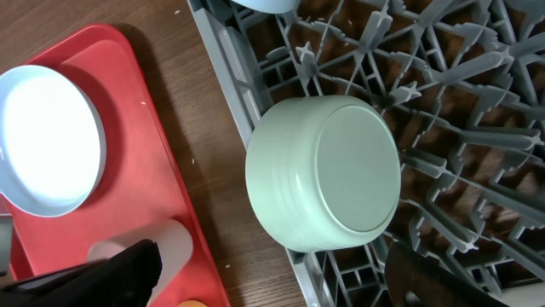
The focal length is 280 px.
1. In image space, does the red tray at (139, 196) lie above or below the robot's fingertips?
Above
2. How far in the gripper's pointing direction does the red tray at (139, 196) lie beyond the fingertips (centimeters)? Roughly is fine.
21 cm
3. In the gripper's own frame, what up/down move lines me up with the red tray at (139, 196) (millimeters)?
Down by 115 mm
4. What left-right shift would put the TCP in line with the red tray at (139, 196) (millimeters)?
Left by 159 mm
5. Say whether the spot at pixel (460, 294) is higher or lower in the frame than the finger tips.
Lower
